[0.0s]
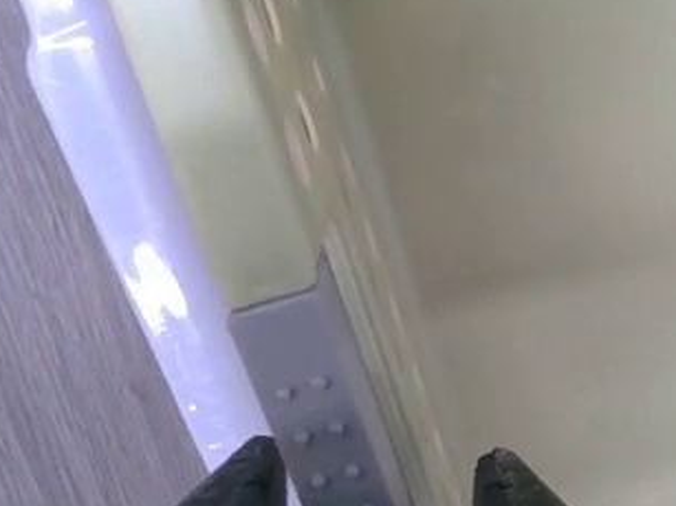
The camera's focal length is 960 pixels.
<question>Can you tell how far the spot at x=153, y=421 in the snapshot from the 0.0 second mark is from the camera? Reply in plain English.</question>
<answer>The spot at x=153, y=421 in the snapshot from the 0.0 second mark lies at roughly 0.295 m from the camera.</answer>
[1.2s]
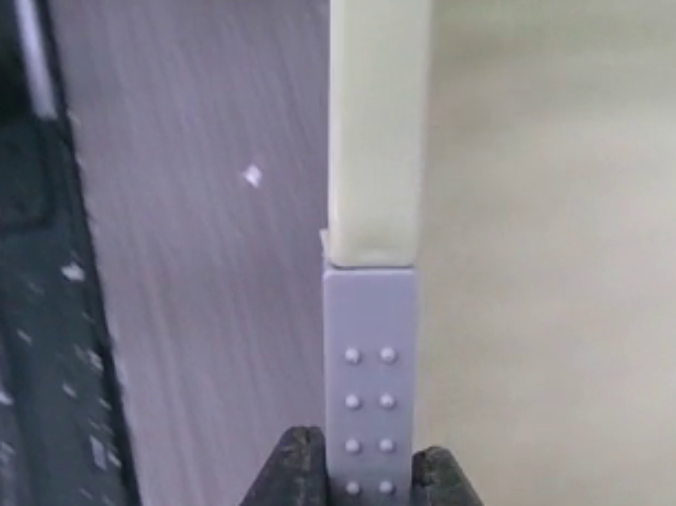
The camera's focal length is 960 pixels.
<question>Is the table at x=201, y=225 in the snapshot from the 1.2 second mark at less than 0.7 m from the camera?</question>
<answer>yes</answer>
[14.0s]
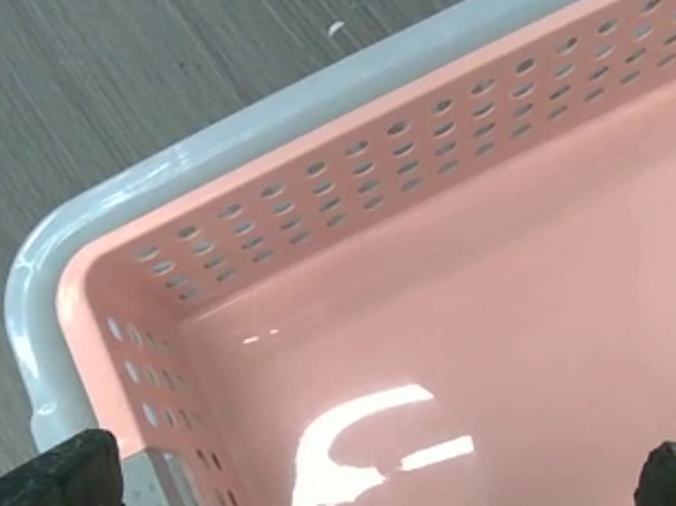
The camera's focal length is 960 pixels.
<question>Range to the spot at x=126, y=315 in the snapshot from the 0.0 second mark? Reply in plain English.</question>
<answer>Looking through the camera, the spot at x=126, y=315 in the snapshot from the 0.0 second mark is about 0.283 m away.</answer>
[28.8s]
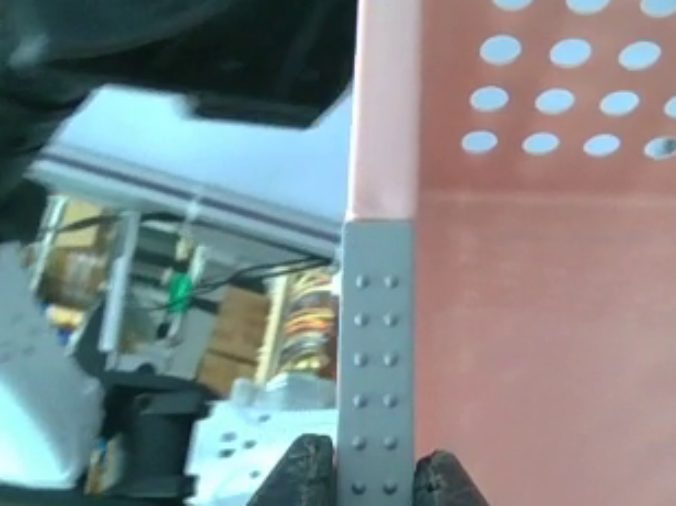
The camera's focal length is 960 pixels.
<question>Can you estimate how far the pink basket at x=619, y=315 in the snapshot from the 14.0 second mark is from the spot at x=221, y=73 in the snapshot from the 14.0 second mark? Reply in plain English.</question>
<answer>The pink basket at x=619, y=315 in the snapshot from the 14.0 second mark lies at a distance from the spot at x=221, y=73 in the snapshot from the 14.0 second mark of about 0.212 m.</answer>
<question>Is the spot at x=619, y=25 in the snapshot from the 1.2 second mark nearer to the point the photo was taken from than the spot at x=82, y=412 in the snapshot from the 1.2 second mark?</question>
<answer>yes</answer>
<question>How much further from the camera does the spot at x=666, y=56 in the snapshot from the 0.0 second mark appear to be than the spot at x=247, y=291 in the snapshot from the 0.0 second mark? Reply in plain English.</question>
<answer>Measured from the camera, the spot at x=666, y=56 in the snapshot from the 0.0 second mark sits behind the spot at x=247, y=291 in the snapshot from the 0.0 second mark by 0.110 m.</answer>
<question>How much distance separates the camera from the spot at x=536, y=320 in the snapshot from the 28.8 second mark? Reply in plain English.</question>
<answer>Measured from the camera, the spot at x=536, y=320 in the snapshot from the 28.8 second mark is 0.227 m away.</answer>
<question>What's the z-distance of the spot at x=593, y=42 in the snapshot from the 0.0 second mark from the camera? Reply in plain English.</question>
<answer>The distance from the camera to the spot at x=593, y=42 in the snapshot from the 0.0 second mark comes out to 0.238 m.</answer>
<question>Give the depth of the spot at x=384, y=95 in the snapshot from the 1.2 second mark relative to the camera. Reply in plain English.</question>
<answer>From the lens, the spot at x=384, y=95 in the snapshot from the 1.2 second mark is about 0.109 m away.</answer>
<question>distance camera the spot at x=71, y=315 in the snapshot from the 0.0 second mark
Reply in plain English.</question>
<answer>The camera sees the spot at x=71, y=315 in the snapshot from the 0.0 second mark at a depth of 0.283 m.</answer>
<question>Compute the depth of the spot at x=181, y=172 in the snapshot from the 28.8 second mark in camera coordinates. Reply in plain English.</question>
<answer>The camera sees the spot at x=181, y=172 in the snapshot from the 28.8 second mark at a depth of 0.858 m.</answer>
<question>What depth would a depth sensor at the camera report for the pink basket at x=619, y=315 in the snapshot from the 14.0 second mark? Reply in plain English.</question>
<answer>The camera is separated from the pink basket at x=619, y=315 in the snapshot from the 14.0 second mark by 0.361 m.</answer>
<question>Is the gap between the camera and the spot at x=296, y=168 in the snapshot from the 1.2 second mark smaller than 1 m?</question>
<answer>yes</answer>
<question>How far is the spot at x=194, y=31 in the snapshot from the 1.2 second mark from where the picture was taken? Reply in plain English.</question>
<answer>Measured from the camera, the spot at x=194, y=31 in the snapshot from the 1.2 second mark is 0.621 m away.</answer>
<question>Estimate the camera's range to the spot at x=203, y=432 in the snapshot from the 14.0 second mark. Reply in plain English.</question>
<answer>The picture puts the spot at x=203, y=432 in the snapshot from the 14.0 second mark at a depth of 0.336 m.</answer>
